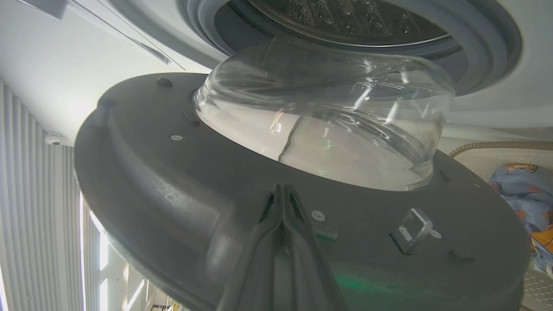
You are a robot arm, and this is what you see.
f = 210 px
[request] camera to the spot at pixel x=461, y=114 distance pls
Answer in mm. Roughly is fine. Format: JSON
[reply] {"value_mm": 317}
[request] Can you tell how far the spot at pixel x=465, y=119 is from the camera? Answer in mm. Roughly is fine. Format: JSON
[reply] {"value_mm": 319}
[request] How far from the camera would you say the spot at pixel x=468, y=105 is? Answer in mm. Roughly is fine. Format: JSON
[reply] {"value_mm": 284}
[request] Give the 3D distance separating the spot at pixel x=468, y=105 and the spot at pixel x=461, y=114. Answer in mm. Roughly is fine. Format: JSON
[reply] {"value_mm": 38}
